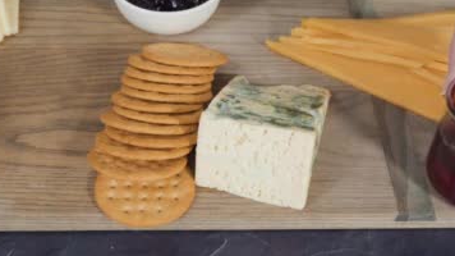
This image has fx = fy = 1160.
The blue cheese wedge at <261, 141> sits 28.8in from the camera.
The true width of the blue cheese wedge at <261, 141> is 3.6in.
